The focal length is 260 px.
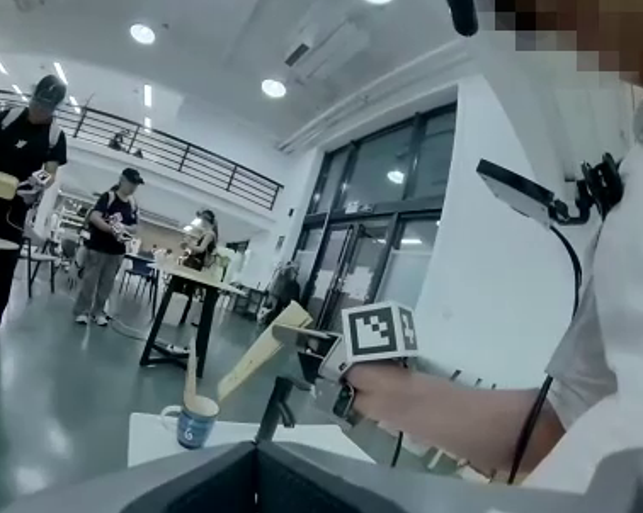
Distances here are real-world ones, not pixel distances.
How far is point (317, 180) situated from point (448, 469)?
20.649 ft

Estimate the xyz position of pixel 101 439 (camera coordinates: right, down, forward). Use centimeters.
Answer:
(-90.0, 73.7, 63.2)

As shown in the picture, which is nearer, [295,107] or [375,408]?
[375,408]

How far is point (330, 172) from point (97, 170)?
5462 millimetres

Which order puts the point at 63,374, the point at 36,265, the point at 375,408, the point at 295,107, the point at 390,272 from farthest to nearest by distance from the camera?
the point at 295,107 > the point at 390,272 > the point at 36,265 > the point at 63,374 > the point at 375,408

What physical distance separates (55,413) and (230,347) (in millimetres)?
2293

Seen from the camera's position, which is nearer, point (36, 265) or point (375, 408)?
point (375, 408)

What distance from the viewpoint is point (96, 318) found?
1.794 meters

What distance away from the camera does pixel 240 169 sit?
6.716m

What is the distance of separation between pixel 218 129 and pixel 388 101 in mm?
4194

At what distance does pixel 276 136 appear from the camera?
7251 millimetres

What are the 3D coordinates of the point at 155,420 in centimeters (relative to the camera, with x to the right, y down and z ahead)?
(-33.6, 33.4, 38.4)

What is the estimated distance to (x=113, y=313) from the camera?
225.5 centimetres

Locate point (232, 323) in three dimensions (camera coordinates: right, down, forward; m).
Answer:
(-1.632, 1.216, 4.428)

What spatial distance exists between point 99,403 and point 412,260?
3878 mm

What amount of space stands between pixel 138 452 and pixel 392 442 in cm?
216.7

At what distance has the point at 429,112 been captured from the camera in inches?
182.31

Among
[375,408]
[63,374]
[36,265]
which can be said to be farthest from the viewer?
[36,265]

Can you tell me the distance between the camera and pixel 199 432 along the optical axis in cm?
35.6

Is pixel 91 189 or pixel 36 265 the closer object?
pixel 36 265

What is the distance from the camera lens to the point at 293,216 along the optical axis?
20.822 ft

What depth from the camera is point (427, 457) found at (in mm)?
1703

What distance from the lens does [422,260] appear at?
366.2 cm
